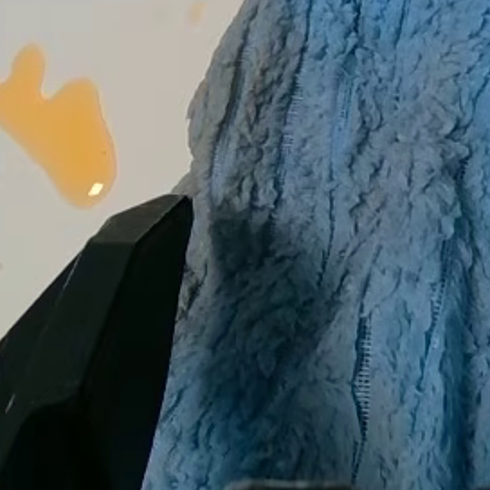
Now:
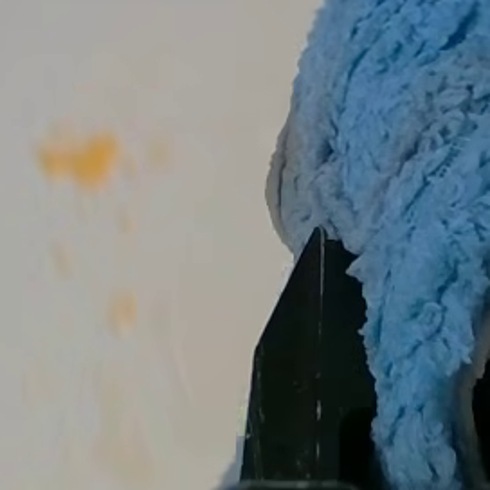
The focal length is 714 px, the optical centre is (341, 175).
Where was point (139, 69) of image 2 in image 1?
out of view
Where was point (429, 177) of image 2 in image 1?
moved
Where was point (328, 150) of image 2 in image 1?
moved
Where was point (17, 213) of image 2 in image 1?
out of view
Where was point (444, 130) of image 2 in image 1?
moved
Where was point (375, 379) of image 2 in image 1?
on the gripper
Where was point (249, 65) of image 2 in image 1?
out of view
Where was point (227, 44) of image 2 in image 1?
out of view
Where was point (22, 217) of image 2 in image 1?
out of view
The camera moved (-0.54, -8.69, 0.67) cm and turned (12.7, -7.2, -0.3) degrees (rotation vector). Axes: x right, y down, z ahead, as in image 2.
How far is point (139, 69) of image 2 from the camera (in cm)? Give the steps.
Same point in image 1: out of view, so can't triangulate
Depth by eye ≈ 30.8 cm
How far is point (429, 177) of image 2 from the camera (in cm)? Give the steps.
Same point in image 1: it moved, so can't triangulate
Depth by eye ≈ 8.2 cm
